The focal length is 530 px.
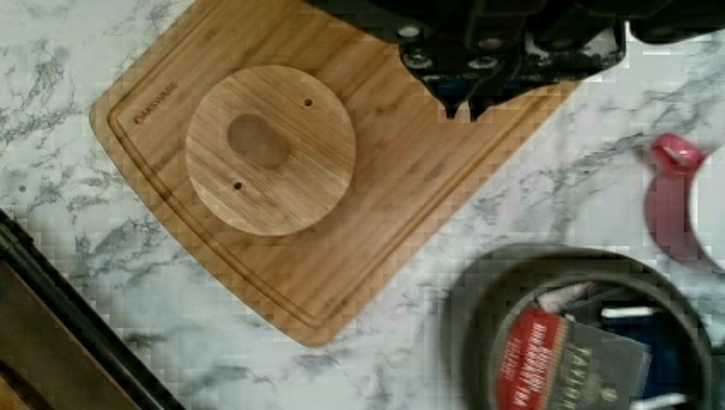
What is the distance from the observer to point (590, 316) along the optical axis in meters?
0.344

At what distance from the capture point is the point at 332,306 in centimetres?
45.5

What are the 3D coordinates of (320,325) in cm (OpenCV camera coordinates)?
(-4.3, 10.8, 45.5)

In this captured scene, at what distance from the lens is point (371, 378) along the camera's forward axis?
47.0 centimetres

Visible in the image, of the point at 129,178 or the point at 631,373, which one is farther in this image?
the point at 129,178

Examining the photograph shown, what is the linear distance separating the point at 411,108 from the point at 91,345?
0.318 m

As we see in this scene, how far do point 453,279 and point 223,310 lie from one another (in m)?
0.209

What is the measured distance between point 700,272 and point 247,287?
40.2cm

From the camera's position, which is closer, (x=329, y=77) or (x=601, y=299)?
(x=601, y=299)

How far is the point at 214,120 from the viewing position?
44.3 centimetres

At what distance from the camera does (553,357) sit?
334 millimetres

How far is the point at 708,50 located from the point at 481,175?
24.3 centimetres

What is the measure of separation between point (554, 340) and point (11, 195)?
487mm

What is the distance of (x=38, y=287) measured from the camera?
0.403 meters

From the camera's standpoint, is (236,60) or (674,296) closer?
(674,296)

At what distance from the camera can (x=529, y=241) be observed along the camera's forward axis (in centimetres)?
47.4

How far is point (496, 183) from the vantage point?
0.477 meters

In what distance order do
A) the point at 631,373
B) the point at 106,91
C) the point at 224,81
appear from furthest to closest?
the point at 106,91 → the point at 224,81 → the point at 631,373

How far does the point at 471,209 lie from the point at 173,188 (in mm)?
265

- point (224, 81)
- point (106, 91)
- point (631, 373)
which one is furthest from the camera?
point (106, 91)

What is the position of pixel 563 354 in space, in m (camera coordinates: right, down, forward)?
(0.121, 0.097, 0.332)

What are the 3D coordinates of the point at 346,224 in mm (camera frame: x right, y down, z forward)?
(-21, 22, 459)

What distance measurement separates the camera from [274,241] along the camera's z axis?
460 millimetres
